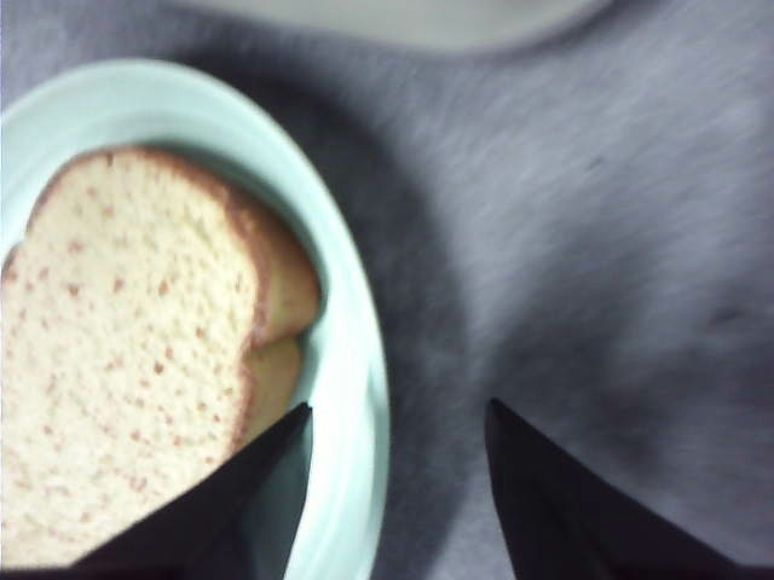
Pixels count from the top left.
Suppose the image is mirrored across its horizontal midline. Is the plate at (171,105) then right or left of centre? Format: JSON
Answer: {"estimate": "left"}
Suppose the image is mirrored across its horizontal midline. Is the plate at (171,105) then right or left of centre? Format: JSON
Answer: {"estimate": "left"}
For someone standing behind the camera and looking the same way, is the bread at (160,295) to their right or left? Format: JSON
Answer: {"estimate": "left"}
